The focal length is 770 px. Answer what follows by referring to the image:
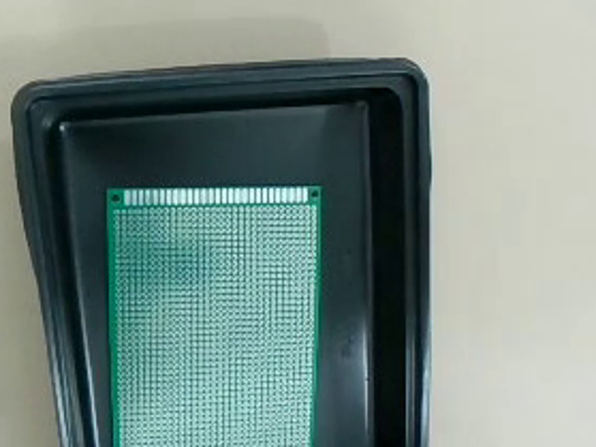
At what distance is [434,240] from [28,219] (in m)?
0.16

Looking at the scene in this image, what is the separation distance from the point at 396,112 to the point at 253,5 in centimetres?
6.5

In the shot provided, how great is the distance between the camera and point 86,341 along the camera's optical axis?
26.6cm

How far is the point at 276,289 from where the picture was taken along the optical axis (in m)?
0.29

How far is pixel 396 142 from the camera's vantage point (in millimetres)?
268

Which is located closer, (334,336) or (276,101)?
(276,101)

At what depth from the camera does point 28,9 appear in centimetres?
25.0

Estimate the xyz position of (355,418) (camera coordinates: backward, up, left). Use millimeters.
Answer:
(-303, -77, -25)

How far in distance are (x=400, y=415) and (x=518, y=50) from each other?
0.505 feet

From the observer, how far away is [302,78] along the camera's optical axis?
0.803ft

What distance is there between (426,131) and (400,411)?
0.10m

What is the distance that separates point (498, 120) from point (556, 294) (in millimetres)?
81

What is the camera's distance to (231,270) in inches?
10.99

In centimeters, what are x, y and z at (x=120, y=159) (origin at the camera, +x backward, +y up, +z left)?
(-26.1, 2.2, 6.1)

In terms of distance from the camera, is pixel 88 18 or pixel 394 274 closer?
pixel 88 18

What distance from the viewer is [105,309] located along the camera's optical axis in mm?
268

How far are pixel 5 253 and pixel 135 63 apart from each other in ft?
0.27

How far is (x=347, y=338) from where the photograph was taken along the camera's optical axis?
0.975 feet

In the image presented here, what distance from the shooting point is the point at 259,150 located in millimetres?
275

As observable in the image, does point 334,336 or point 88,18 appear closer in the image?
point 88,18

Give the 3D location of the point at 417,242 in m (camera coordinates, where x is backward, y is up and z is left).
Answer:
(-0.267, -0.006, -0.042)
